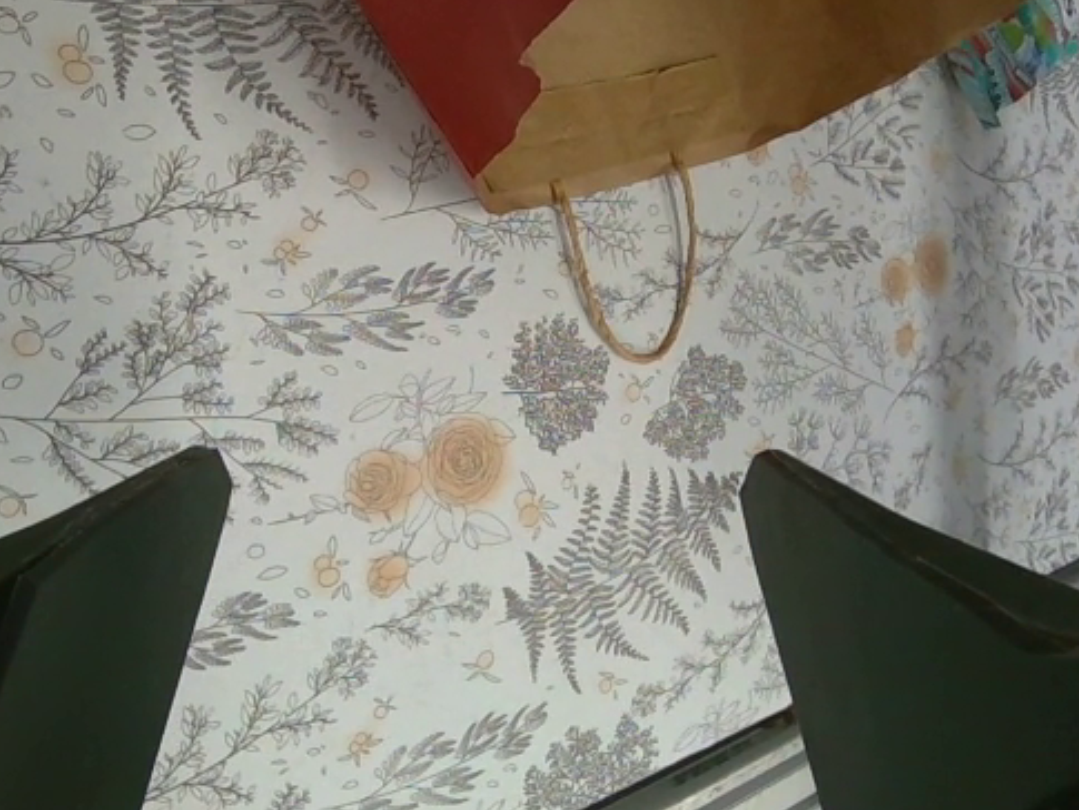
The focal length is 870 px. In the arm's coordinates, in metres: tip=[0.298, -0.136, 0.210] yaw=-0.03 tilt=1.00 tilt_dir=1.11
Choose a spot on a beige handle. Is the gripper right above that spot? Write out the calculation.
Beige handle: pixel (559, 196)
Going straight down, the gripper lands at: (197, 404)
Gap right in the image ~ 0.158 m
Gap up in the image ~ 0.089 m
Image right, in the arm's axes = (cos(yaw), sin(yaw)) = (cos(-0.03), sin(-0.03)) = (1.000, -0.030)
Image up, in the arm's axes = (-sin(yaw), cos(yaw)) = (0.030, 1.000)
Move = gap right * image right + gap up * image up = 0.158 * (1.000, -0.030) + 0.089 * (0.030, 1.000) = (0.161, 0.084) m
Target = tip + move = (0.298, -0.136) + (0.161, 0.084) = (0.459, -0.052) m
Distance to move = sqrt(0.161**2 + 0.084**2) = 0.182 m
Lined up (within 0.02 m)? 0.182 >= 0.02, so no
